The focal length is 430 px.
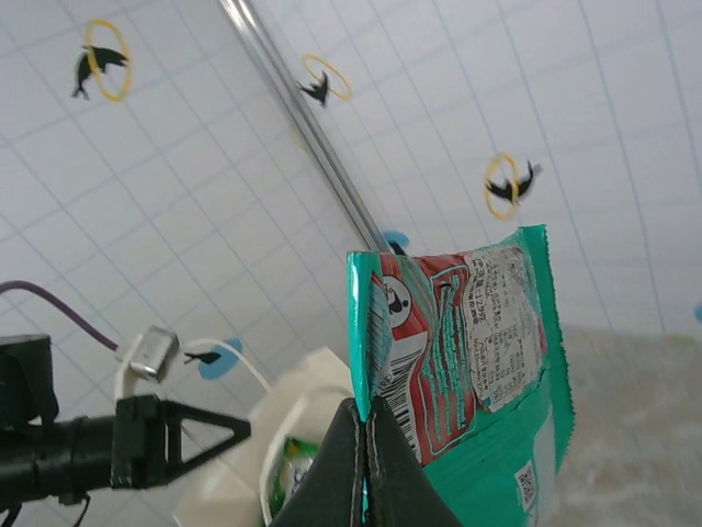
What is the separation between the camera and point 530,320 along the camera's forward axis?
0.159 m

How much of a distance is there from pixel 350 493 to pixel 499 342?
98mm

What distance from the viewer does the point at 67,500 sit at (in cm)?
32.4

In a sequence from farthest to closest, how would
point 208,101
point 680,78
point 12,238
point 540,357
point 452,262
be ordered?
point 208,101 > point 12,238 > point 680,78 > point 540,357 > point 452,262

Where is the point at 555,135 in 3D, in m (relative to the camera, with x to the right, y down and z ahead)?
(0.239, -0.153, 0.508)

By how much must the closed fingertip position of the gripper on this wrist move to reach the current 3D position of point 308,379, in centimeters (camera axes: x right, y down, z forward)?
(-4.7, 7.7, 32.3)

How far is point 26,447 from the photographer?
12.55 inches

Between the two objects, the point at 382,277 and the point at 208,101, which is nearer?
the point at 382,277

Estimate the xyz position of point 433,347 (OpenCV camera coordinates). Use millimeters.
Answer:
(22, 23, 119)

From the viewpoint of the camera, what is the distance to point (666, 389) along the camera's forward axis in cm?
49.5

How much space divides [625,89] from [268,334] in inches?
25.00

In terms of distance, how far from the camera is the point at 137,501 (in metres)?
0.656

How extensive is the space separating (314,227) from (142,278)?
12.52 inches

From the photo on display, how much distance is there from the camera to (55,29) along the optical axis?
0.586 m

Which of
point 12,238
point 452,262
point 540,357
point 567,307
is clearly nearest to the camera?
point 452,262

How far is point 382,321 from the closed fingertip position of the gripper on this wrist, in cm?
2.3

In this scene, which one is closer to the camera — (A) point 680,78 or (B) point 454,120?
(A) point 680,78

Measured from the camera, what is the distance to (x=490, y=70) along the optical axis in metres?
0.512

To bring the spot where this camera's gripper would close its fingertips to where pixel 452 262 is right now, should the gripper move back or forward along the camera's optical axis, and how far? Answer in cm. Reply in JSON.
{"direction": "forward", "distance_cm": 3.7}

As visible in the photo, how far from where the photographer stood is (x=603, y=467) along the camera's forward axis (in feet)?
1.500

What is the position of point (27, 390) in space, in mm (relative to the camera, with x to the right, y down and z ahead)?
(-247, 95, 320)

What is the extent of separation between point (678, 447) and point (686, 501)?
0.187 ft

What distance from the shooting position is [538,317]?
0.164 meters

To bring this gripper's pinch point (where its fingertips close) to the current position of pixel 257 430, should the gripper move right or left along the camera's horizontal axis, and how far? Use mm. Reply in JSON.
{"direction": "left", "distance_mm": 92}

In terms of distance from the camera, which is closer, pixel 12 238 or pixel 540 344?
pixel 540 344

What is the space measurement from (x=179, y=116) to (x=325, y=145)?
257 millimetres

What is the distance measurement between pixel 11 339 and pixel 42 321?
308 mm
